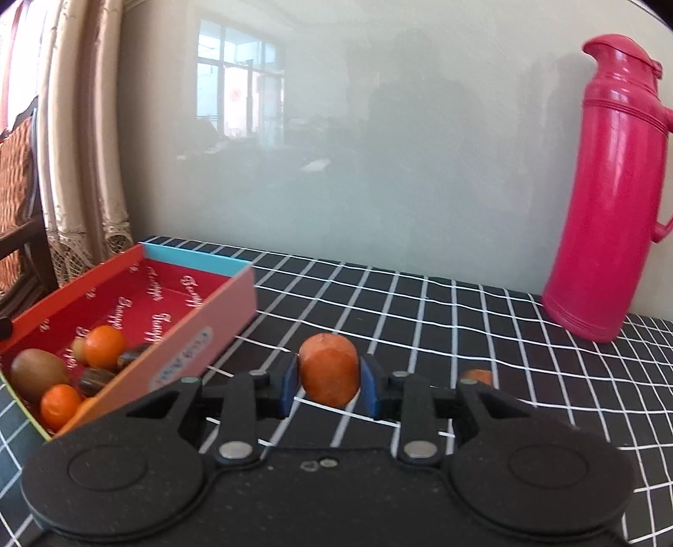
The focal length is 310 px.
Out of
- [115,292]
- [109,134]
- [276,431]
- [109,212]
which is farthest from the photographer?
[109,212]

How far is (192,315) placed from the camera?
21.3 cm

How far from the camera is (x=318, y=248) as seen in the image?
49.0 cm

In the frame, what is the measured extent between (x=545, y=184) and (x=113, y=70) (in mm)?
763

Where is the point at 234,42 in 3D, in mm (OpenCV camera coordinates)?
(-154, -392, 376)

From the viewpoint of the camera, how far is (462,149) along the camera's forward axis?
0.362 meters

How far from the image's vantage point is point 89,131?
42.8 centimetres

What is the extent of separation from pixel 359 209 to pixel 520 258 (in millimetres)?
248

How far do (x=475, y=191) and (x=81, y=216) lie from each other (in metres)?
0.703

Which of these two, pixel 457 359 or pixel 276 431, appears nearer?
pixel 276 431

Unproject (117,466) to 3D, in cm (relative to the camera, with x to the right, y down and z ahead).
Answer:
(-4.2, 3.5, 4.3)

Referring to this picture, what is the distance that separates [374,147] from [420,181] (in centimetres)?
7.8

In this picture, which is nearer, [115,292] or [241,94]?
[115,292]

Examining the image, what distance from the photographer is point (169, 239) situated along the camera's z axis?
19.87 inches

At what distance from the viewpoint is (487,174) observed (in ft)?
1.196

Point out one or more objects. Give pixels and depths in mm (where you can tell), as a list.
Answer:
- long red box (202,333): 230 mm
- tall pink thermos flask (606,202)
- brown kiwi (39,373)

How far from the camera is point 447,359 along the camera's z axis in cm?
26.9

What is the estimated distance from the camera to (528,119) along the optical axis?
31.1 centimetres
